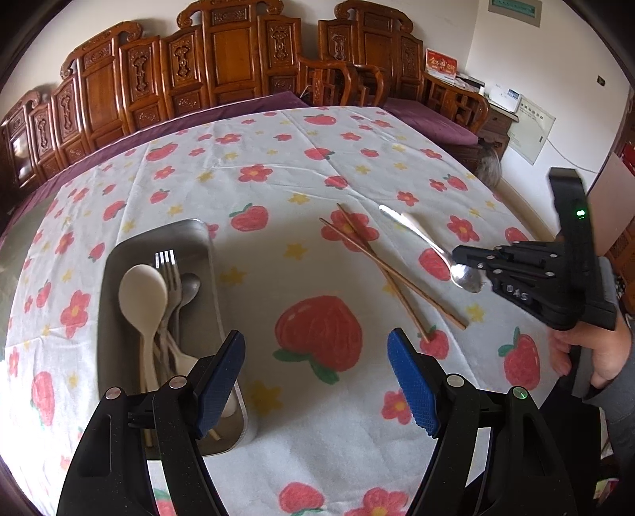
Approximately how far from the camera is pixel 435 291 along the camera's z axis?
251 mm

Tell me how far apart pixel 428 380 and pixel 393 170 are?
0.395m

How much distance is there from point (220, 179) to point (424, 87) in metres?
1.522

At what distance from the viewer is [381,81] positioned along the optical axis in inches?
24.96

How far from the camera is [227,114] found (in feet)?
2.683

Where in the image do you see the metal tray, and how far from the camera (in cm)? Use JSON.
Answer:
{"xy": [210, 254], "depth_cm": 19.6}

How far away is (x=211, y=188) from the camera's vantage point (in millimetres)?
333

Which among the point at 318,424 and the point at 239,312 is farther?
the point at 239,312

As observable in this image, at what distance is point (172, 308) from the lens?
197 millimetres

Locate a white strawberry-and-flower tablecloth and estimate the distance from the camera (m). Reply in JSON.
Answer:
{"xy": [302, 167], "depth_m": 0.375}

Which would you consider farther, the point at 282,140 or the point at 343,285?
the point at 282,140

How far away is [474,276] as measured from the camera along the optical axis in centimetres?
21.9

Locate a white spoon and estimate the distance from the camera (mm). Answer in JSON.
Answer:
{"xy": [143, 294], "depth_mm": 188}

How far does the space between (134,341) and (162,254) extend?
9.6 cm

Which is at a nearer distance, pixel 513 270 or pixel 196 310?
pixel 513 270

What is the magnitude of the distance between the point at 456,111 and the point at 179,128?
1.412m

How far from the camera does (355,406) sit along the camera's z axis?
18.0 centimetres

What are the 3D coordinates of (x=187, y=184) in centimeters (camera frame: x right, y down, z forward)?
(-21.1, -13.9, 33.9)

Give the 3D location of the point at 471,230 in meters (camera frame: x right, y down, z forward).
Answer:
(0.238, -0.061, 0.319)

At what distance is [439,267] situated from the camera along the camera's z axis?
0.891 ft
